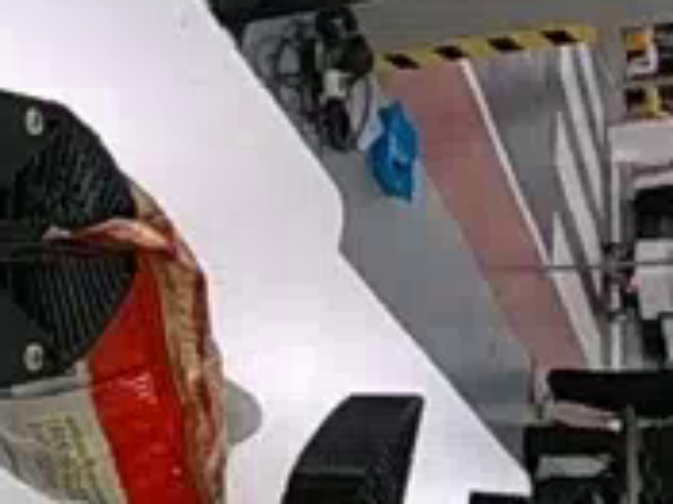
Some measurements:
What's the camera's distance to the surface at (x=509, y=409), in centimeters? Around 456.1cm
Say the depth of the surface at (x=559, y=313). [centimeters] Around 598.8cm
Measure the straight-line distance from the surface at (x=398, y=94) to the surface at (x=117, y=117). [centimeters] Around 288.3cm
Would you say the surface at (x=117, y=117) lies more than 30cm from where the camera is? Yes
